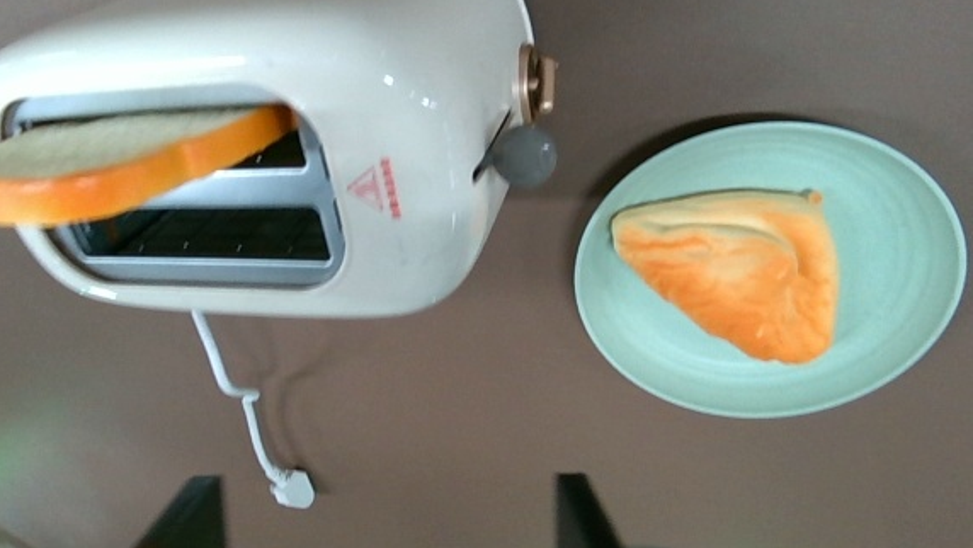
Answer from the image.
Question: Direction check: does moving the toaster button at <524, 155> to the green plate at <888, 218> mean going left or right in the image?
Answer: right

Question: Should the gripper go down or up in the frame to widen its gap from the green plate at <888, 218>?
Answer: down

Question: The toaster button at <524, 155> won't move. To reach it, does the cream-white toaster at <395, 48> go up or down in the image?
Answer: down

